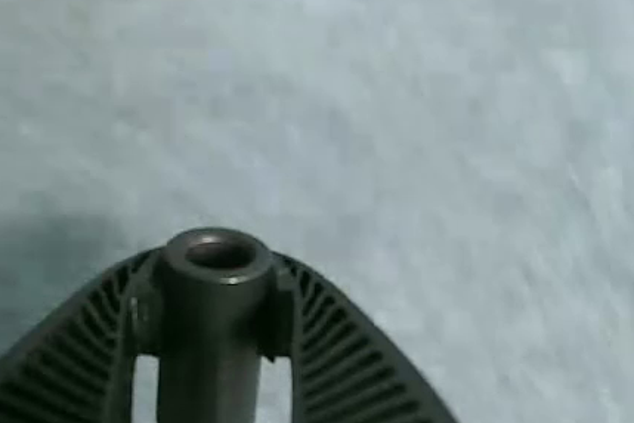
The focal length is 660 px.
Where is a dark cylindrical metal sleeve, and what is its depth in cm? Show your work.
Location: (200, 321)
Opposite edges: (160, 339), (259, 339)
Apparent size = 259 - 160 = 99 px
Actual size ≈ 1.7 cm
Distance from the camera = focal length · actual size / apparent size = 660 · 1.7 / 99 = 11.3 cm
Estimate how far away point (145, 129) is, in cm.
18.2
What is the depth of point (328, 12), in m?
0.20
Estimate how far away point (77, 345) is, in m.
0.09
